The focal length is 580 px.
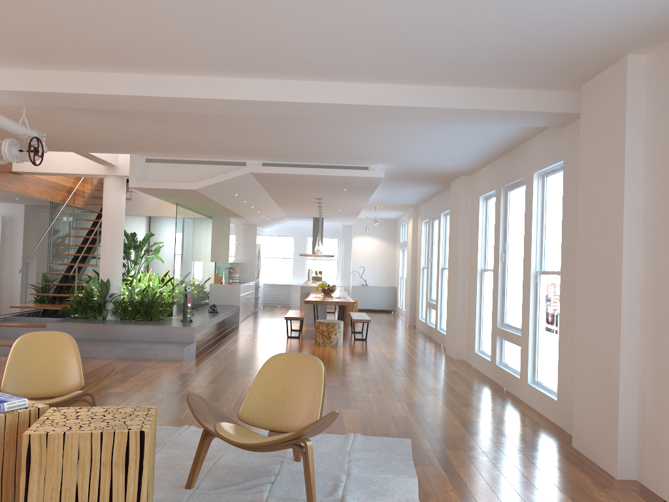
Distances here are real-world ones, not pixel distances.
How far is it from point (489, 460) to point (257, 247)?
11.6 m

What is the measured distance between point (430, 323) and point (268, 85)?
781 cm

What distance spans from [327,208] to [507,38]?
354 inches

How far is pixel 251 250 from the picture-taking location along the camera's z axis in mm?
15066

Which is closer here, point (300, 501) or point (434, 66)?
point (300, 501)

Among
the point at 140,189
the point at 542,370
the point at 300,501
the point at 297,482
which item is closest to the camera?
the point at 300,501

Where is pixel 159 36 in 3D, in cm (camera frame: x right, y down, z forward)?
(-115, -141, 383)

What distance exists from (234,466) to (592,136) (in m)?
3.45

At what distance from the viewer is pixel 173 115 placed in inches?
218

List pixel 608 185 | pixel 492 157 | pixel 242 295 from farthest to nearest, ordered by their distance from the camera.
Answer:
1. pixel 242 295
2. pixel 492 157
3. pixel 608 185

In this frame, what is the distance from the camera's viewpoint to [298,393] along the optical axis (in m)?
3.70

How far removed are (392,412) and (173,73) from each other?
348 centimetres

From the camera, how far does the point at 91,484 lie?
2687 millimetres

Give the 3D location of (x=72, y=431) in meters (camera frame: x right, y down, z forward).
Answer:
(-1.22, 0.84, 2.70)

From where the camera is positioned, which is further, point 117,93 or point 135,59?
point 117,93

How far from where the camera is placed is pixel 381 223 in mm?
17191

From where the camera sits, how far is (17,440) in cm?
299

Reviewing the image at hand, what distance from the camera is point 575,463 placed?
4.07 m

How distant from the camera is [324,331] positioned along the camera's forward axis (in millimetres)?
9301

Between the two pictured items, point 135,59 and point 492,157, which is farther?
point 492,157

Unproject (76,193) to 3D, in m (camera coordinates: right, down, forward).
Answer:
(-4.95, -1.11, 11.11)

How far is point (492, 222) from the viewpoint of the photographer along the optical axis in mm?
7682

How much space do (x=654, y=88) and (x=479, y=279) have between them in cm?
443
